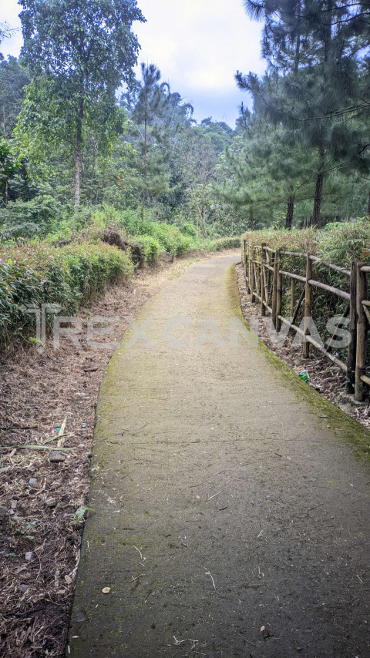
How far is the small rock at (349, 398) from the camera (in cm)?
354.5
